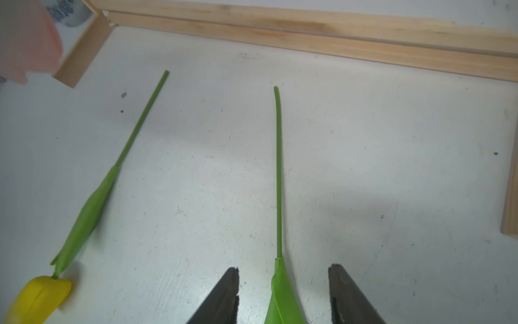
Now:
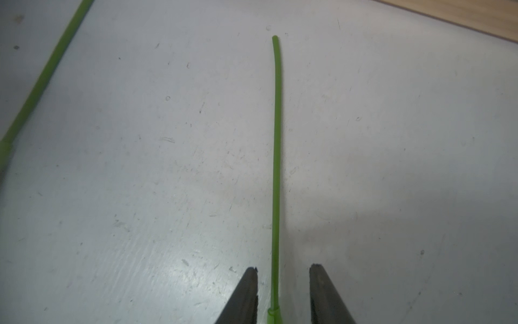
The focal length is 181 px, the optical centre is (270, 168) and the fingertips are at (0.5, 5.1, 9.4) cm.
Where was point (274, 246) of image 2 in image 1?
[278, 220]
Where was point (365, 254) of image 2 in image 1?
[341, 220]
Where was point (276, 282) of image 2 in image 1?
[280, 242]
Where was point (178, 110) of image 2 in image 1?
[216, 138]
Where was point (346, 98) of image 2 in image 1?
[323, 119]
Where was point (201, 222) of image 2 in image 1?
[231, 206]
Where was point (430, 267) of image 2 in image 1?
[389, 227]
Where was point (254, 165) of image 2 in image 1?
[264, 167]
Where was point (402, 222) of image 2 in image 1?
[367, 197]
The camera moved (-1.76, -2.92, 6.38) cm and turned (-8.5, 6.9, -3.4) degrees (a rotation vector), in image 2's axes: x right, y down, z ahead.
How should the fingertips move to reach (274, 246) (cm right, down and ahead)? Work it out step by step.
Same point in image 1: (278, 220)
Lens distortion: small
Without the rotation = (278, 220) rotated by (8.5, -6.9, 3.4) degrees = (254, 192)
Disparity in y = 192 − 246 = -54 px
Pixels from centre = 192 − 168 = 24 px
Depth = (focal length × move down − pixels from centre × move ahead) ÷ disparity = (181 × (-2.92) − 24 × 6.38) ÷ (-54) = (-528.52 − 153.12) ÷ (-54) = -681.64 ÷ (-54) = 12.6 cm
Right of the camera ≈ 0.2 cm
Down from the camera ≈ 5.0 cm
Offset = (right, down, depth) − fingertips = (0.2, 5.0, 12.6) − (0.5, 5.1, 9.4) = (-0.3, -0.1, 3.2) cm
Between the fingers? no
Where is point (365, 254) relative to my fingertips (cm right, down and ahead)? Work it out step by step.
Same point in image 1: (341, 220)
Lens distortion: small
Without the rotation = (341, 220) rotated by (8.5, -6.9, 3.4) degrees = (313, 194)
Disparity in y = 194 − 254 = -60 px
Pixels from centre = 194 − 168 = 26 px
Depth = (focal length × move down − pixels from centre × move ahead) ÷ disparity = (181 × (-2.92) − 26 × 6.38) ÷ (-60) = (-528.52 − 165.88) ÷ (-60) = -694.4 ÷ (-60) = 11.6 cm
Right of the camera ≈ 6.0 cm
Down from the camera ≈ 5.1 cm
Offset = (right, down, depth) − fingertips = (6.0, 5.1, 11.6) − (0.5, 5.1, 9.4) = (5.5, 0.0, 2.2) cm
Between the fingers? no
